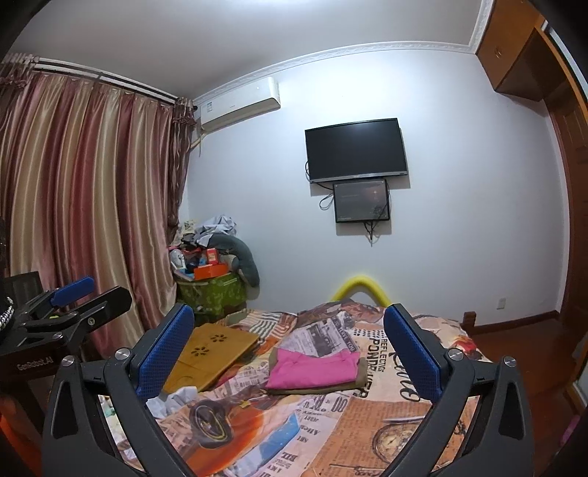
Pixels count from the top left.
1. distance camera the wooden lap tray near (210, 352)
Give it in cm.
about 82.4 centimetres
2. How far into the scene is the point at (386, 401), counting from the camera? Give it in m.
about 0.428 metres
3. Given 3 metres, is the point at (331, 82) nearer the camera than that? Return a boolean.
true
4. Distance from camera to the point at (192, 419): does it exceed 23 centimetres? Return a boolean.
true
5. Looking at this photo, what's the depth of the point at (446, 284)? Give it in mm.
about 1392 millimetres
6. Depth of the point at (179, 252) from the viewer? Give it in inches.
about 75.6 inches
